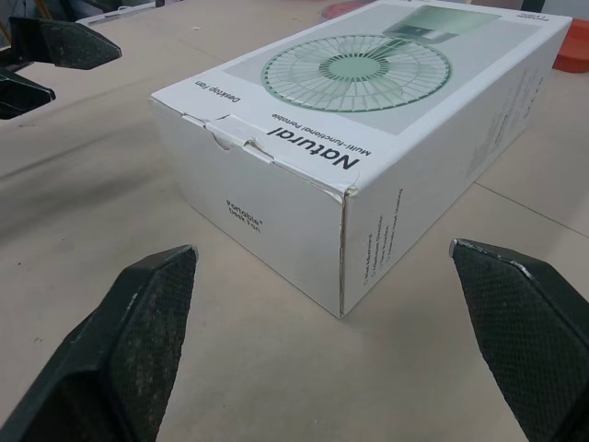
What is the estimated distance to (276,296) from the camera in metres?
0.208

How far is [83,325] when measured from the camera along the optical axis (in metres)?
0.061

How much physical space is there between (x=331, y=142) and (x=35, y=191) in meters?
0.271

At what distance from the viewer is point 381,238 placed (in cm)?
17.6

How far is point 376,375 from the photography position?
0.171m

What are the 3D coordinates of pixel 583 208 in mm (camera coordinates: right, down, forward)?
(189, -10, 231)

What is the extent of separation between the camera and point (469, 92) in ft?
0.612

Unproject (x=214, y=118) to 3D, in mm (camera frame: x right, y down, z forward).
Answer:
(-41, -55, 188)

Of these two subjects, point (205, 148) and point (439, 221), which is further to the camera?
point (439, 221)

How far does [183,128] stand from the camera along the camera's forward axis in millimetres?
201

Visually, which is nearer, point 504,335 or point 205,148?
point 504,335

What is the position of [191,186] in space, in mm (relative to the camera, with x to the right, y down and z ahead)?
(-67, -25, 240)

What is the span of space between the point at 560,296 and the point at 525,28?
0.840 ft

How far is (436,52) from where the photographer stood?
0.231m

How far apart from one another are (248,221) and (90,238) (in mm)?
128

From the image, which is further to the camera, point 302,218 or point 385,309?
point 385,309

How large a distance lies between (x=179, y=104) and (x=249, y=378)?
0.499ft

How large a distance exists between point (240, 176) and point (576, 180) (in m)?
0.236

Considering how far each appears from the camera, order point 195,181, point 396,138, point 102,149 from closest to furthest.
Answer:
point 396,138 → point 195,181 → point 102,149

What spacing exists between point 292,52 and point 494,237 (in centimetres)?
17.9

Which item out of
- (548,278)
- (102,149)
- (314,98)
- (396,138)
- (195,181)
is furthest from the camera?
(102,149)

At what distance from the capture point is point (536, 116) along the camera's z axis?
0.313 meters

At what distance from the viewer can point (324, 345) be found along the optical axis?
185mm
